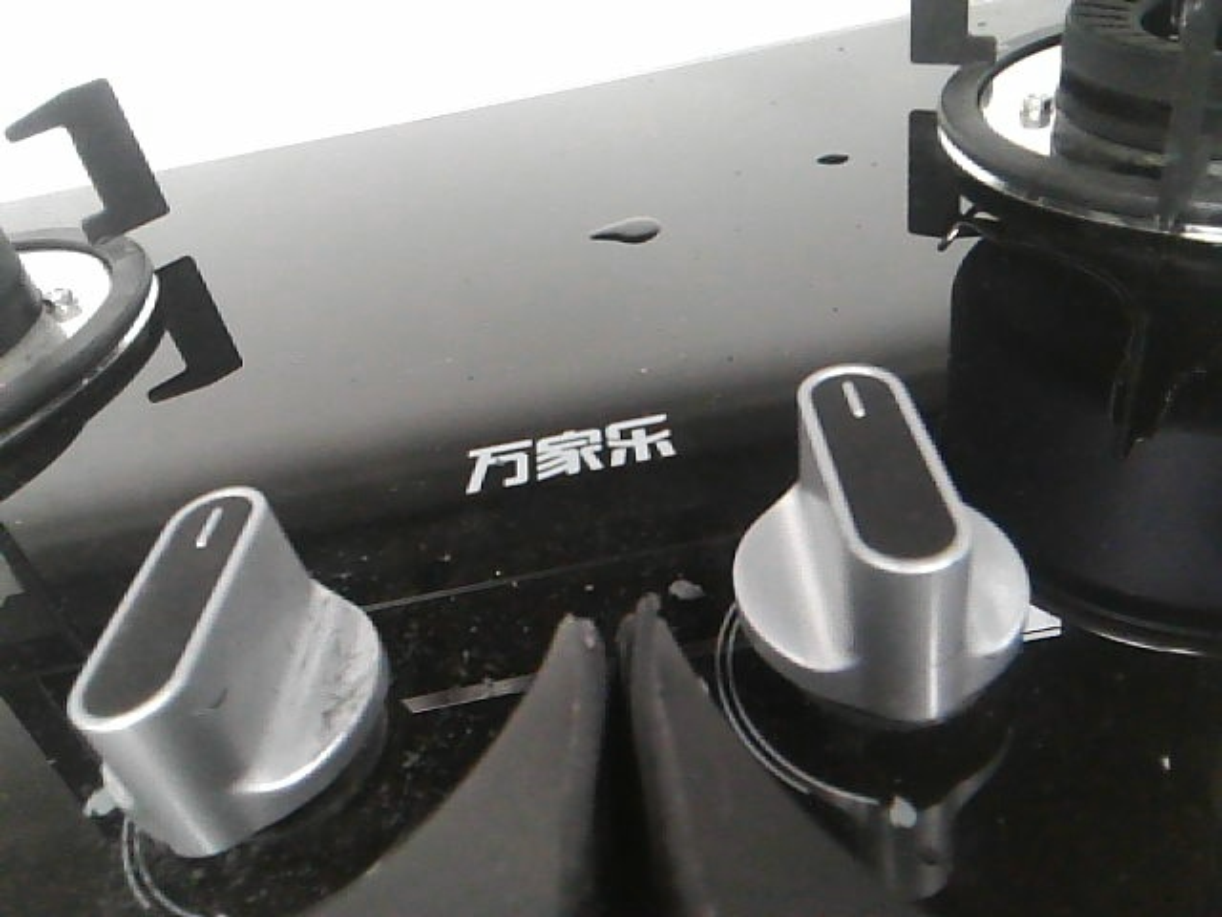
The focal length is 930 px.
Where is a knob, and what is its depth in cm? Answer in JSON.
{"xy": [884, 597], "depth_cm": 10.9}
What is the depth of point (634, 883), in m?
0.077
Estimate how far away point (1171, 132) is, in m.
0.227
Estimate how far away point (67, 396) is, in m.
0.259
